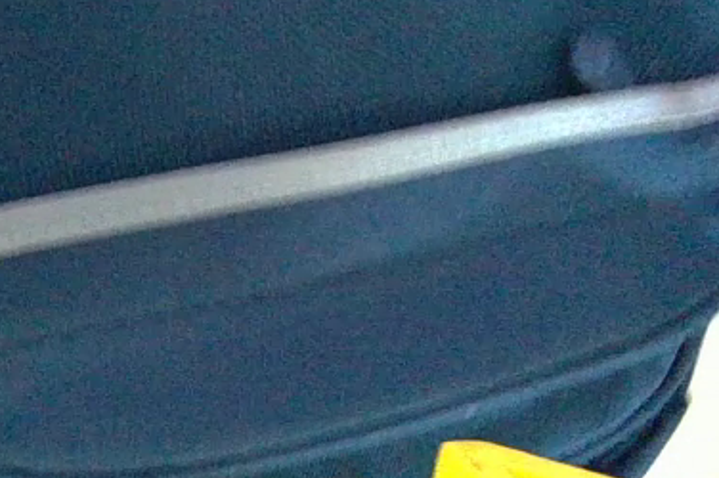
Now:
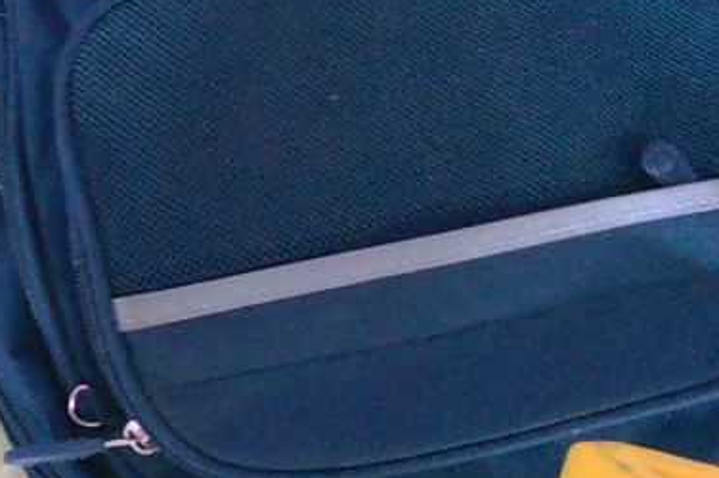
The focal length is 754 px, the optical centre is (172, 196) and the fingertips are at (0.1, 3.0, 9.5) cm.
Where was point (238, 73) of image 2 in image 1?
out of view
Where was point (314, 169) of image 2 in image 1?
[143, 51]
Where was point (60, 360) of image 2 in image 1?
out of view
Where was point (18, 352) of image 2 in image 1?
out of view
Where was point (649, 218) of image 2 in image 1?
[572, 136]
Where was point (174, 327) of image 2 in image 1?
out of view
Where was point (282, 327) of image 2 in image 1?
[82, 280]
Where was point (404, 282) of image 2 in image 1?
[257, 215]
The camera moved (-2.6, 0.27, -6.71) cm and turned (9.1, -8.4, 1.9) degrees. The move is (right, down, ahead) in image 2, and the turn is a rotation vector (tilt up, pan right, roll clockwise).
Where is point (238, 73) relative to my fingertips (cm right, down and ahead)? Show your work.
Same point in image 1: out of view, so can't triangulate
Estimated depth ≈ 22.9 cm
Right of the camera = (x - centre x) × depth / focal length = (238 - 172) × 22.9 / 754 = 2.0 cm
Down from the camera = (y - centre y) × depth / focal length = (73 - 196) × 22.9 / 754 = -3.7 cm
From the fingertips = (right, down, depth) - fingertips = (2.0, -3.7, 22.9) - (0.1, 3.0, 9.5) = (1.9, -6.7, 13.4) cm
Between the fingers? no
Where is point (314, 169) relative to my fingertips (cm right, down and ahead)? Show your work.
Same point in image 1: (143, 51)
Lens distortion: small
Without the rotation = (143, 51) rotated by (-9.1, 8.4, -1.9) degrees = (251, 171)
Disparity in x = 251 - 314 = -63 px
Pixels from centre = 251 - 172 = 79 px
Depth = (focal length × move right - pixels from centre × move ahead) / disparity = (754 × (-2.6) - 79 × (-6.71)) / (-63) = (-1960.4 - (-530.09)) / (-63) = -1430.31 / (-63) = 22.7 cm
Right of the camera = (x - centre x) × depth / focal length = (314 - 172) × 22.7 / 754 = 4.3 cm
Down from the camera = (y - centre y) × depth / focal length = (169 - 196) × 22.7 / 754 = -0.8 cm
From the fingertips = (right, down, depth) - fingertips = (4.3, -0.8, 22.7) - (0.1, 3.0, 9.5) = (4.2, -3.8, 13.2) cm
Between the fingers? no
